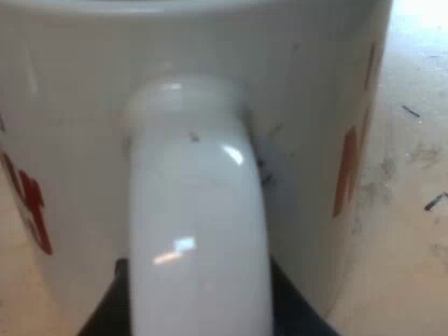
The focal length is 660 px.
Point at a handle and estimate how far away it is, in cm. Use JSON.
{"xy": [197, 241], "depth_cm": 7.9}
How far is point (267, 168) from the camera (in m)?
0.120
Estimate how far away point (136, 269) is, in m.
0.079
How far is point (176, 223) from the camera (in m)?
0.081
